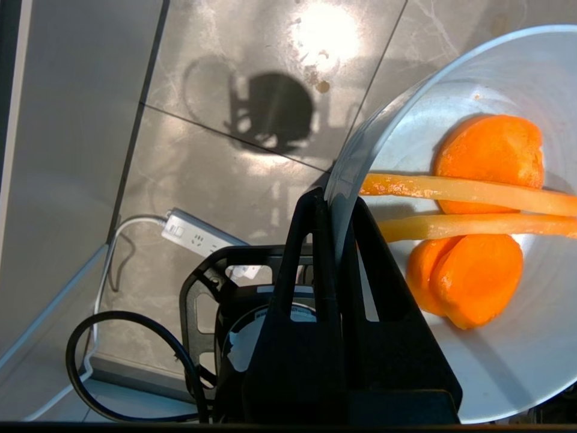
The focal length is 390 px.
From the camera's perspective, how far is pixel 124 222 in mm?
801

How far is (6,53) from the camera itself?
286mm

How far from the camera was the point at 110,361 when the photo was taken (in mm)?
930

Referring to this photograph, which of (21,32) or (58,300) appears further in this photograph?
(58,300)

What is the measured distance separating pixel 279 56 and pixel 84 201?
401 millimetres

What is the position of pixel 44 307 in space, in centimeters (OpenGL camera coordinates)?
(-32.0, -11.9, -51.3)

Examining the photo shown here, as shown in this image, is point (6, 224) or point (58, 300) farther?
point (58, 300)

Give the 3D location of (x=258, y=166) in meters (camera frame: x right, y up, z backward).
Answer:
(-0.058, 0.096, -0.762)

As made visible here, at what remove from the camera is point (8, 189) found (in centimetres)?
34.0

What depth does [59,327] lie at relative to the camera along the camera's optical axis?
0.578 meters

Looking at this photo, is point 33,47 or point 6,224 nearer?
point 33,47

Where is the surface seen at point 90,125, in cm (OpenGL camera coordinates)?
(-23.5, 10.7, -46.8)

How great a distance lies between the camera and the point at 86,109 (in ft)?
1.461

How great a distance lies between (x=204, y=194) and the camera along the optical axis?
30.77 inches

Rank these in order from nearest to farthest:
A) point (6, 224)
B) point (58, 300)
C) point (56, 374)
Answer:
point (6, 224), point (58, 300), point (56, 374)

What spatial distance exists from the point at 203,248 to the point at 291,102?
13.10 inches

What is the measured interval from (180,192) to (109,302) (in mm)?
320

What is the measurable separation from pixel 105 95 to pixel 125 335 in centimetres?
61.9

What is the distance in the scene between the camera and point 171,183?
774 mm

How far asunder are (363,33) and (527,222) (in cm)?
58.1

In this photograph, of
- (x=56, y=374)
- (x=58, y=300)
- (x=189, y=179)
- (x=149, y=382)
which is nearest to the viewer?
(x=58, y=300)

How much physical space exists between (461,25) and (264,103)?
37.2 cm

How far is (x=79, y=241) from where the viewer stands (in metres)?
0.568
